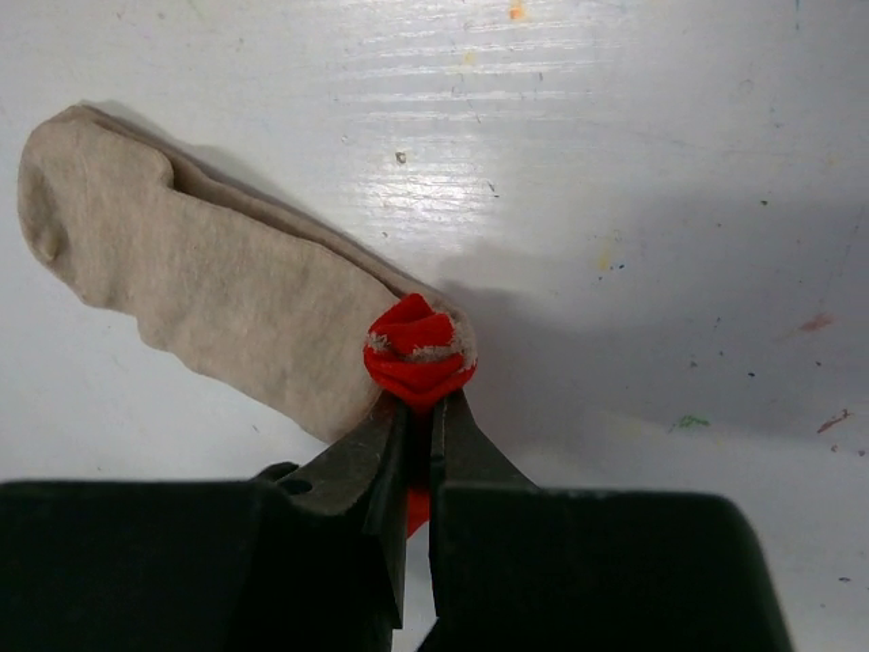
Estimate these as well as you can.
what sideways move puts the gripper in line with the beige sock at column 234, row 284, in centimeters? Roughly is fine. It's 6 centimeters to the left.
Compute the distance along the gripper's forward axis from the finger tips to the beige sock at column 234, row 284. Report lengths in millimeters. Around 37 millimeters forward.
